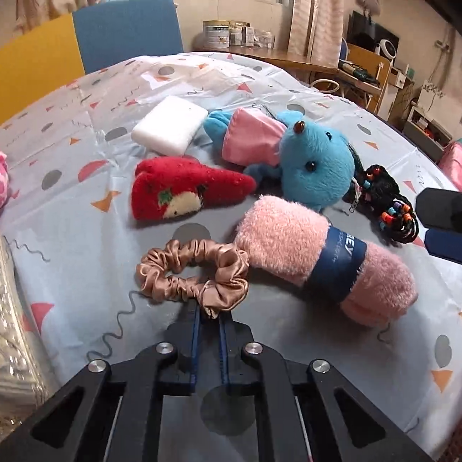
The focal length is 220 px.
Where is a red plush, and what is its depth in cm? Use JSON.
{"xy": [180, 192], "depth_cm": 14.5}
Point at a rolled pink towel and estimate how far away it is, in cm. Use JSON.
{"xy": [315, 256], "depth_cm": 10.4}
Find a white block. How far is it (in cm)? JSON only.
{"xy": [170, 124], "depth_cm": 19.6}
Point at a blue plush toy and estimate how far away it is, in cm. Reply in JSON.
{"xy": [312, 160], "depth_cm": 13.0}
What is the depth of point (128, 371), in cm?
6.8
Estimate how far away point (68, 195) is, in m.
0.183
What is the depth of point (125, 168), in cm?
19.9
